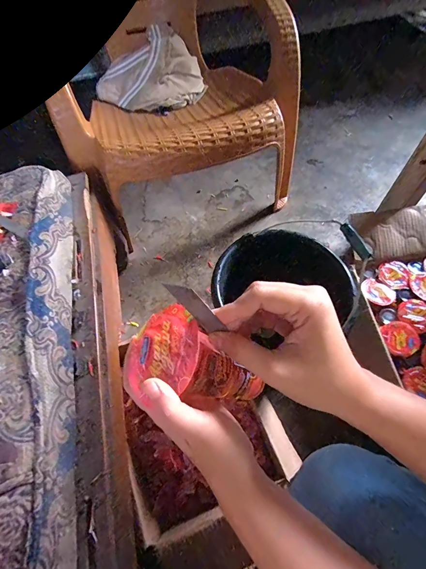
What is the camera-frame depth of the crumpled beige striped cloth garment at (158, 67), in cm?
84.5
